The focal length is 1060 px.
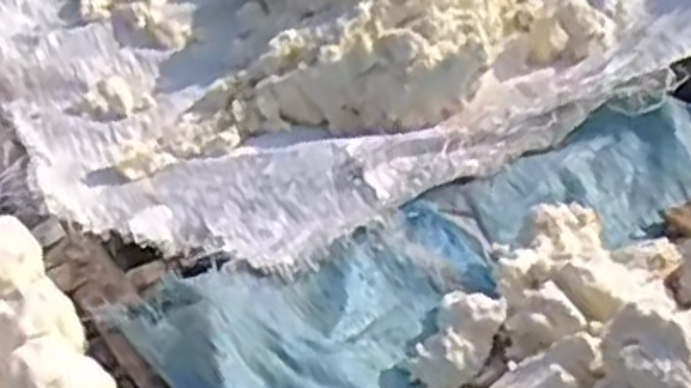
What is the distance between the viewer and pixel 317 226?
105.4 cm

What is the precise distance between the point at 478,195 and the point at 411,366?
0.778ft

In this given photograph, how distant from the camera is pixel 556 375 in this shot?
759 mm

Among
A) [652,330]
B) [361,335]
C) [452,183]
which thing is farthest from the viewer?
[452,183]

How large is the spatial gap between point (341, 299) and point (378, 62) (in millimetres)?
310

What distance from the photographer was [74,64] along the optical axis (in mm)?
1390

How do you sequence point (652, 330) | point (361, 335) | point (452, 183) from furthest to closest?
point (452, 183), point (361, 335), point (652, 330)

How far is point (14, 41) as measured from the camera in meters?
1.439

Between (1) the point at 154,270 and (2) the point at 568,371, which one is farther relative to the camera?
(1) the point at 154,270

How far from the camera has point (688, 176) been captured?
107.7 cm

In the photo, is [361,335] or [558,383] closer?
[558,383]

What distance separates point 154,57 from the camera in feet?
4.662

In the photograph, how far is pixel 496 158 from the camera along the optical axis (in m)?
1.088

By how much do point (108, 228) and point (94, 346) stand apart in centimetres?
17.4

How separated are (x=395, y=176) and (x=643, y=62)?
302 millimetres

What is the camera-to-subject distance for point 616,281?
0.844 m

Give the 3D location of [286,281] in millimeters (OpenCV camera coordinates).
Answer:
(-56, 84, 1016)

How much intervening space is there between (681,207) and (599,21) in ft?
1.197

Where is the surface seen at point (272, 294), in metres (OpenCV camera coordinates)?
(-0.068, 0.095, 0.993)

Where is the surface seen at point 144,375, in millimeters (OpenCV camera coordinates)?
(-179, 162, 941)

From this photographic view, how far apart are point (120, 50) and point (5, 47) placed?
15.5 centimetres

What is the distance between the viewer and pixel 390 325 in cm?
96.5

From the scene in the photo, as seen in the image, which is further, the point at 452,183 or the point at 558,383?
the point at 452,183
